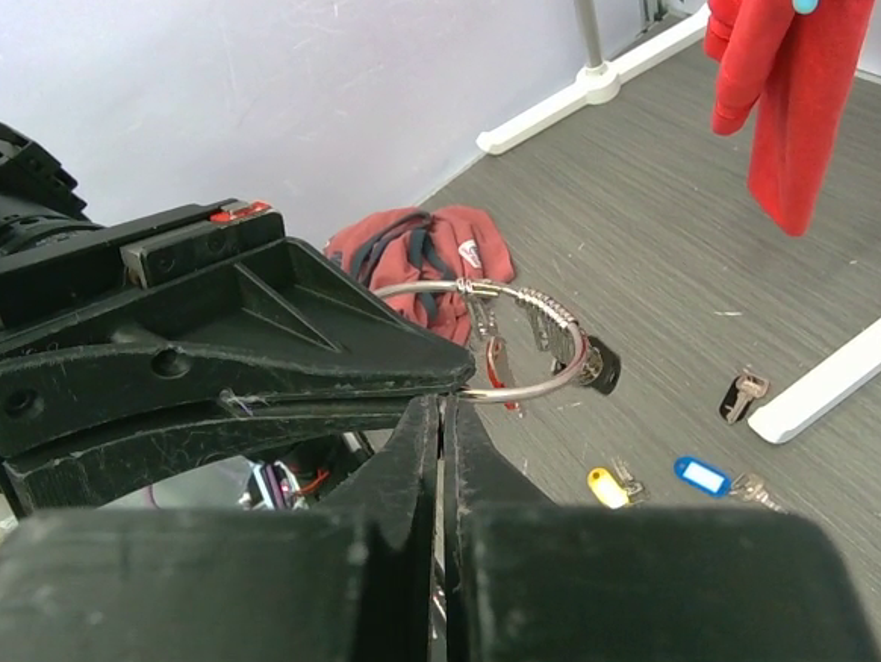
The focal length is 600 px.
In the gripper's forward direction, the gap from the tips to the yellow tag seen at (607, 491) measures 0.155 m.
The straight-line distance between the gripper tips and the blue-tagged key seen at (692, 470) is 0.433 m.
Lining my fingers up with the yellow tag seen at (607, 491) takes a sideways move of 0.143 m to the right.
